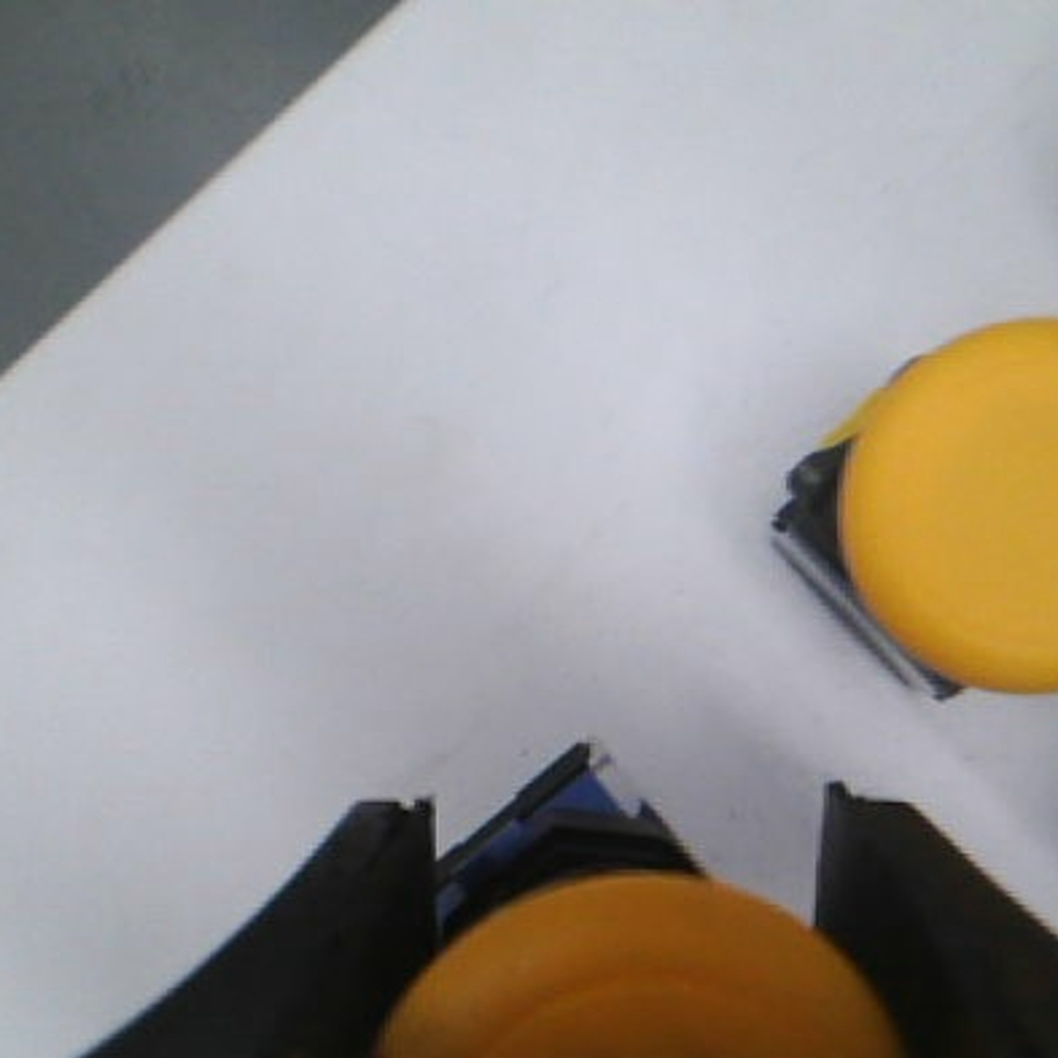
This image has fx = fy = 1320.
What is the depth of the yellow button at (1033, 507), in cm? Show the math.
Actual size ≈ 3.6 cm
Endpoints: (1033, 321), (1033, 690)
Size in pixels = 690 - 321 = 369 px
Distance from the camera = focal length · actual size / size in pixels = 1320 · 3.6 / 369 = 12.9 cm
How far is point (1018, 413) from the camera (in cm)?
13.0
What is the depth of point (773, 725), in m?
0.206
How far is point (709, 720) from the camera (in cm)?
20.7
